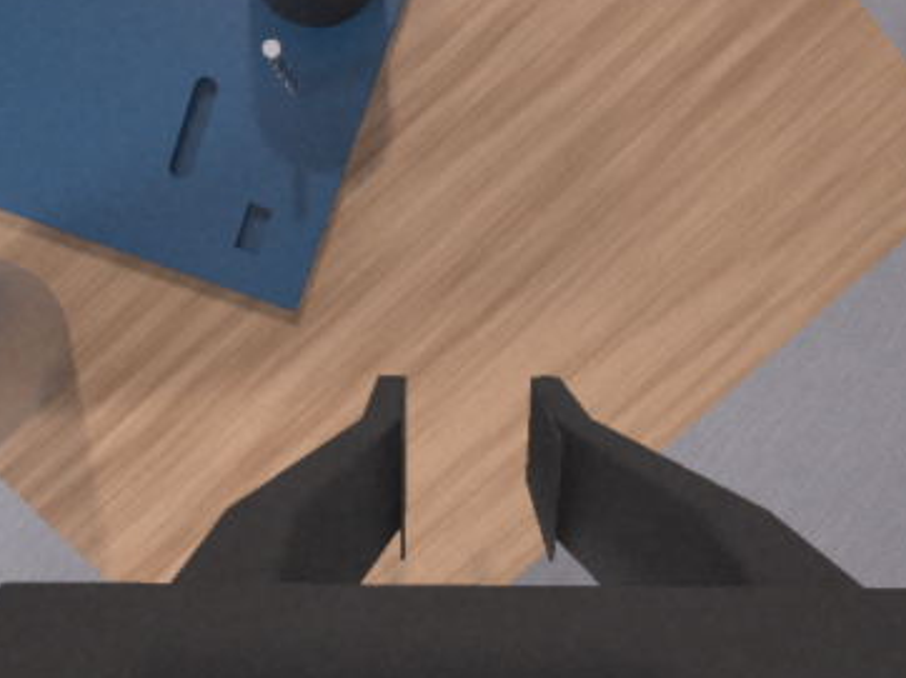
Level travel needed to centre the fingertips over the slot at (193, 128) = 10.5 cm
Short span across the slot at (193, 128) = 0.8 cm
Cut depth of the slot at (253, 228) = 0.7 cm
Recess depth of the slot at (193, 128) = 0.7 cm
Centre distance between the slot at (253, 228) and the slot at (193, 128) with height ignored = 3.9 cm
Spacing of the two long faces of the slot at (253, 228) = 0.8 cm
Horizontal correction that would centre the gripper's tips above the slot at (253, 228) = 6.9 cm
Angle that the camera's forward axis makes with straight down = 12°
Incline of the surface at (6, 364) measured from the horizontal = 83°
